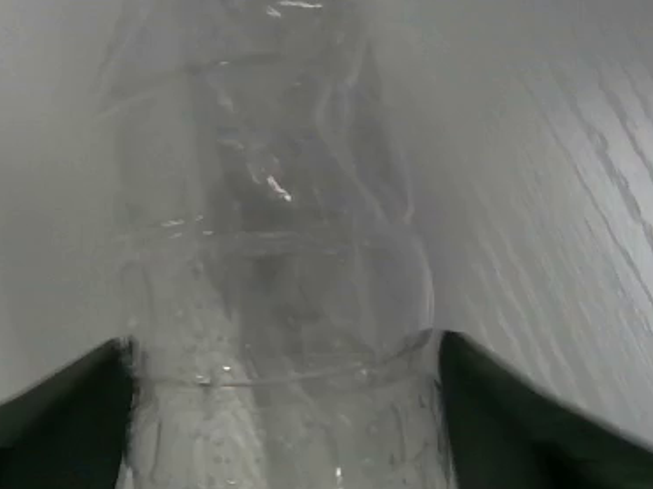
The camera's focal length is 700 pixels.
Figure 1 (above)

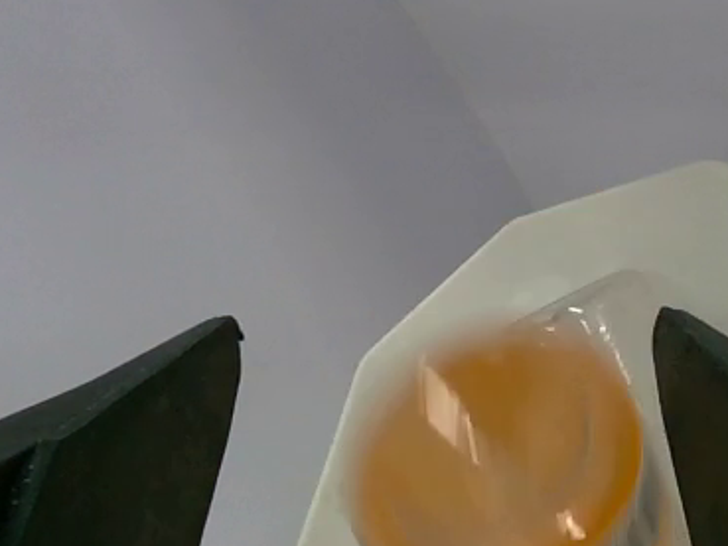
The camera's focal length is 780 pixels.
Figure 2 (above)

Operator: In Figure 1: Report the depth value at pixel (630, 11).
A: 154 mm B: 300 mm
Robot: A: 154 mm
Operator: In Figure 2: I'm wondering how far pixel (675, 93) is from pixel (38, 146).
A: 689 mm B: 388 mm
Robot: B: 388 mm
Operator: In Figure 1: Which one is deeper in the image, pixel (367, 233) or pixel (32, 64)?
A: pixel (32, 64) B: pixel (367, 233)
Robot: A: pixel (32, 64)
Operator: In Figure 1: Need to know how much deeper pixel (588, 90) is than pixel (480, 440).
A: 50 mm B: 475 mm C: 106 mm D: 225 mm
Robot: A: 50 mm
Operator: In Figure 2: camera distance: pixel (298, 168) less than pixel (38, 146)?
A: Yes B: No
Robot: B: No
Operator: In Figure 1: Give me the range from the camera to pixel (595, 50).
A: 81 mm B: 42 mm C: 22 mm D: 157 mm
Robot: D: 157 mm
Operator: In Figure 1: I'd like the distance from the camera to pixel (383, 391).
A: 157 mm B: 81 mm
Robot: A: 157 mm
